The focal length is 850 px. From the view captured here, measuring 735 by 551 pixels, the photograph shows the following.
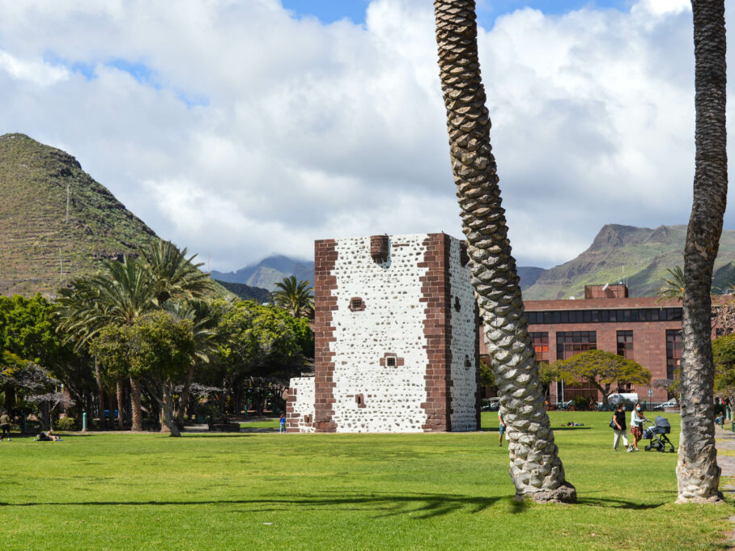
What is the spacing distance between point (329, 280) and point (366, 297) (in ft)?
6.48

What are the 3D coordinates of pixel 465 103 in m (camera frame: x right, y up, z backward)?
(1.43, 2.52, -12.51)

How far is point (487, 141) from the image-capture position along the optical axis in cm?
1250

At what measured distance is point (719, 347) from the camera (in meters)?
36.3

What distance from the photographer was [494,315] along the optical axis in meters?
12.5

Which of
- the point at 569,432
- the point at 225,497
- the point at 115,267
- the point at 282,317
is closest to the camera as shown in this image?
the point at 225,497

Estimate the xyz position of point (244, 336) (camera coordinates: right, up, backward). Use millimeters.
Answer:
(-9350, -4690, -64748)

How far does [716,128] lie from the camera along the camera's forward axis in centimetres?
1280

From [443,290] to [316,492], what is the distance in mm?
24648

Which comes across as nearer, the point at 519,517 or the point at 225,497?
the point at 519,517

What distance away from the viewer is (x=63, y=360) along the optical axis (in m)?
51.1

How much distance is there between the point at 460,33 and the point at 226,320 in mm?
55392

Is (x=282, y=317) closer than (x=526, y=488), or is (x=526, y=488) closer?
(x=526, y=488)

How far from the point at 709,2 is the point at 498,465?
1105 cm

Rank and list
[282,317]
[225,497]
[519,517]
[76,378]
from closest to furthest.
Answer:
[519,517] < [225,497] < [76,378] < [282,317]

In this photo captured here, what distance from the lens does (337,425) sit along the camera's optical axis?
3967 cm

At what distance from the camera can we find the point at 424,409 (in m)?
38.5

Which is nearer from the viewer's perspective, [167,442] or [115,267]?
[167,442]

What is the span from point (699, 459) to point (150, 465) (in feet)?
39.9

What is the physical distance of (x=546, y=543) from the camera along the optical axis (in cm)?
948

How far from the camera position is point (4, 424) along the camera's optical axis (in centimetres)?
3603

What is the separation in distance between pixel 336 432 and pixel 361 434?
2548 mm

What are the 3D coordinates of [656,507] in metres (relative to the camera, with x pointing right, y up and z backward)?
(4.16, -3.35, -12.33)
